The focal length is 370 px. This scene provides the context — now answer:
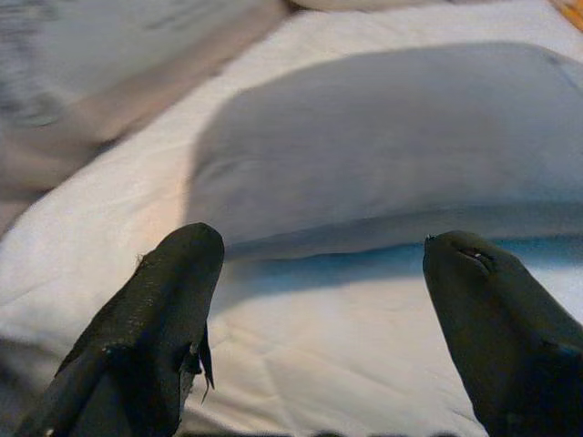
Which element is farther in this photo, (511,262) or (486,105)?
(486,105)

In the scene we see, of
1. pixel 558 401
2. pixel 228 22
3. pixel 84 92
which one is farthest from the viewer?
pixel 228 22

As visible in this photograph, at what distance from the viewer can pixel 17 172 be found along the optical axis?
1.583 ft

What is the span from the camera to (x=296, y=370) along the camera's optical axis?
29.0 centimetres

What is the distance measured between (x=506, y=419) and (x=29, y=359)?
1.558 ft

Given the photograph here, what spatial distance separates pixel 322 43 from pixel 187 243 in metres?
0.87

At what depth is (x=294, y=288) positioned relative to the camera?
325 millimetres

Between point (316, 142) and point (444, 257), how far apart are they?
197 mm

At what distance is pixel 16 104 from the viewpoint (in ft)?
1.55

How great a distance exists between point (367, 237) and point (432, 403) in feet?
0.41

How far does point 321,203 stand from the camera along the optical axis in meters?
0.27

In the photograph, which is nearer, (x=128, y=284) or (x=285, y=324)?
(x=128, y=284)

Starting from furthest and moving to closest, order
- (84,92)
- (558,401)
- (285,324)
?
(84,92), (285,324), (558,401)

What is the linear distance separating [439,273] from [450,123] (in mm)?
204

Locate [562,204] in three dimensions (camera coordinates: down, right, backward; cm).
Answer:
(-1.2, 18.5, -25.6)

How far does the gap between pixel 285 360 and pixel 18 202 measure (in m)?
0.42

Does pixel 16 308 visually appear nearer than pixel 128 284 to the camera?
No

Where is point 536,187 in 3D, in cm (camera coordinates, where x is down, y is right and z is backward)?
(-2.3, 16.3, -25.0)

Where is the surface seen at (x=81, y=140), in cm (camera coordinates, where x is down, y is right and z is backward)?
(-12.0, -31.6, -55.2)

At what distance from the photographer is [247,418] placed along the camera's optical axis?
0.965 feet

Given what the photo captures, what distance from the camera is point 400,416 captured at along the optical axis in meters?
0.26

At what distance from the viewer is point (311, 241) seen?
0.920 ft

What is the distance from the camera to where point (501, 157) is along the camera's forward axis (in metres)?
0.25
